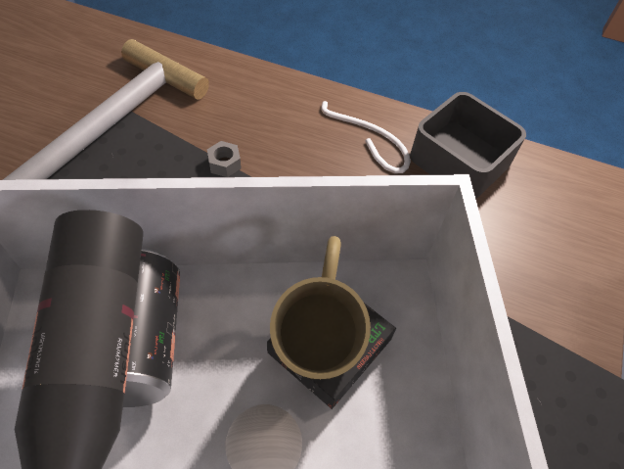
Q: If you stretched a string from the hammer located at (113, 109) straight to the spot at (313, 148), how long would it be, in cm? No need to be exact. Digits only.
A: 22
Q: If you stretched a string from the tray located at (468, 139) straight to the nut located at (224, 152), how long would it be, in cm? No need to be exact. Digits only.
A: 28
Q: If you stretched a string from the spot at (2, 445) straight to the spot at (241, 304), how long would it be, in cm? No need to be exact. Digits only.
A: 21
Q: If you stretched a string from the spot at (502, 460) straight to the spot at (451, 253), how long would it be, in cm? No need to be exact. Digits only.
A: 17
Q: If you stretched a string from the spot at (325, 436) straight to the spot at (474, 137), how long would it be, in cm? No need to be exact. Digits only.
A: 38
